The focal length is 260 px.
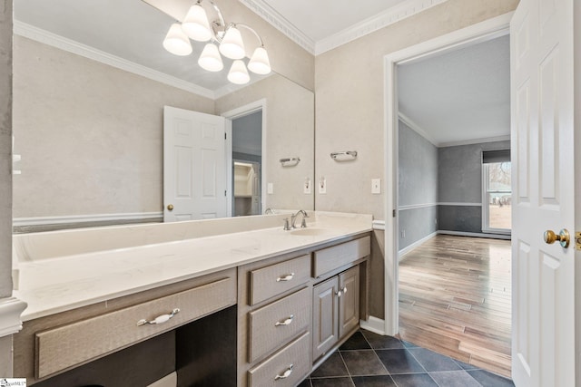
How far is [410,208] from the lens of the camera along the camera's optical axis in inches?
196

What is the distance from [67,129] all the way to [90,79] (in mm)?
242

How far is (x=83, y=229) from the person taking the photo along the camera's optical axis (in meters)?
1.16

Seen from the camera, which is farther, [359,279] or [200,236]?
[359,279]

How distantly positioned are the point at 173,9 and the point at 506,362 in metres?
2.89

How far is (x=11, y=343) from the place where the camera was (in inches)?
21.5

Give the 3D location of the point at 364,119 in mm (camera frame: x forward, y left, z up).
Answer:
(2115, -599, 603)

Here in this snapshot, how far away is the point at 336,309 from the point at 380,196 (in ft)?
2.95

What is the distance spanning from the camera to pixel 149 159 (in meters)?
1.34

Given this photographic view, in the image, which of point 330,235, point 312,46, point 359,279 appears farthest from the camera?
point 312,46

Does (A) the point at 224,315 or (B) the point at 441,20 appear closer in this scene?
(A) the point at 224,315

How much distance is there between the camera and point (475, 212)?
646 centimetres

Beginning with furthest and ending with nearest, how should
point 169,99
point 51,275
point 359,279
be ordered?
point 359,279 → point 169,99 → point 51,275

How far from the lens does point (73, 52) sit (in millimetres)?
1098

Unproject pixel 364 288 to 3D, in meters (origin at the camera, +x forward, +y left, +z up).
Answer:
(2.07, -0.59, -0.75)

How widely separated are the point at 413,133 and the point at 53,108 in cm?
541

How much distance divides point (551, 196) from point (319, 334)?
132 centimetres

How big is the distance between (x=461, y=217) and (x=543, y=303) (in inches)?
254

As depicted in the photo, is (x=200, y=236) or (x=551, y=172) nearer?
(x=551, y=172)

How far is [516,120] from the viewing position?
142 centimetres

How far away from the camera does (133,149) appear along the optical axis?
1281 mm

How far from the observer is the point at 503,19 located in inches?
61.6

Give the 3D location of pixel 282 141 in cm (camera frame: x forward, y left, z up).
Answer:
(219, 6, 43)
